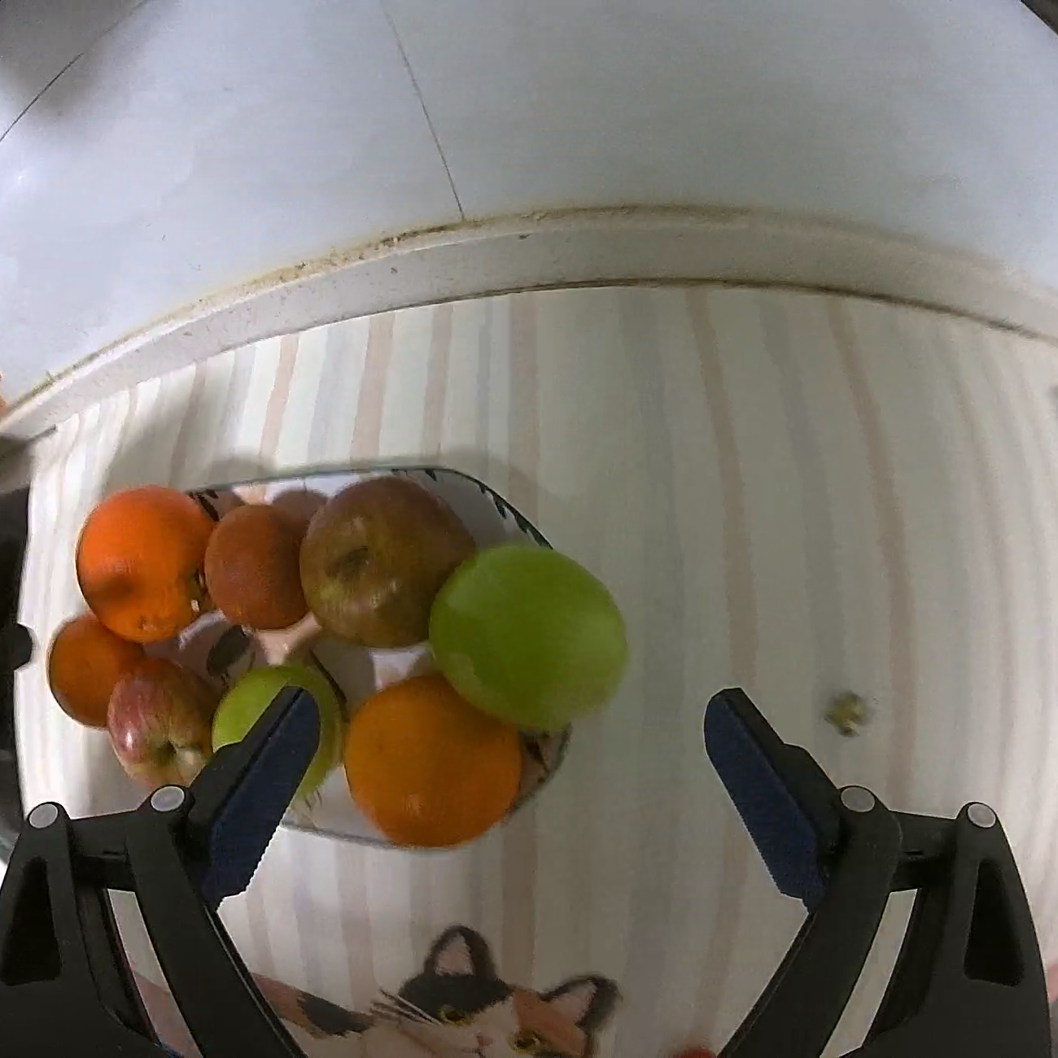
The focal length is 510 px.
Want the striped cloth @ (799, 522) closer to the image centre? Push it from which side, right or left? right
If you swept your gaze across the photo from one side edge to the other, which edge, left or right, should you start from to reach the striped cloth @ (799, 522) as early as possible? right
